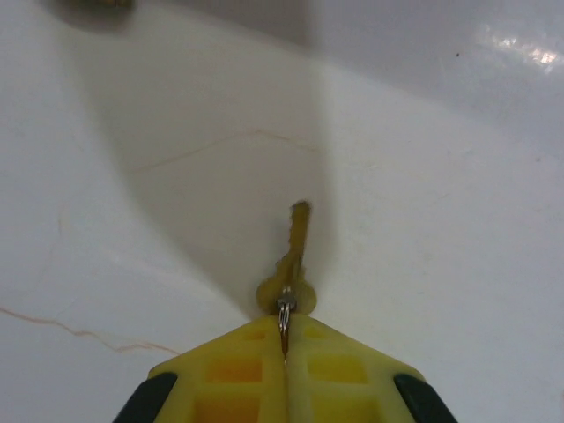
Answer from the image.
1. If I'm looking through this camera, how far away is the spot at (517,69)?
I'd estimate 8.6 centimeters.
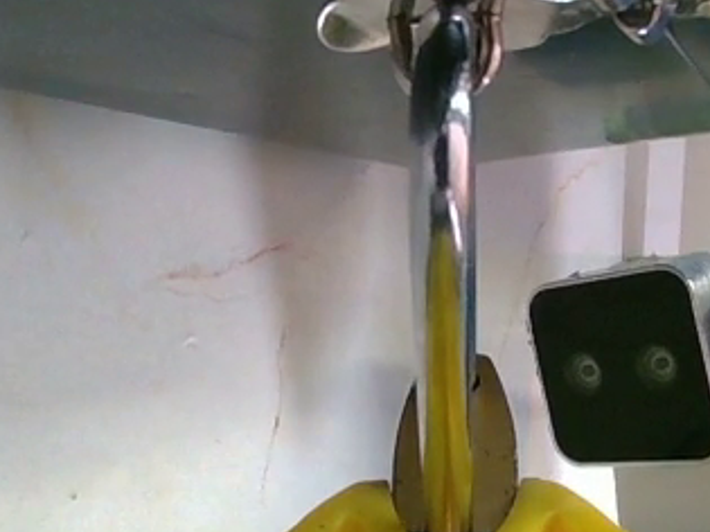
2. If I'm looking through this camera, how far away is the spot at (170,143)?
I'd estimate 15.2 centimeters.
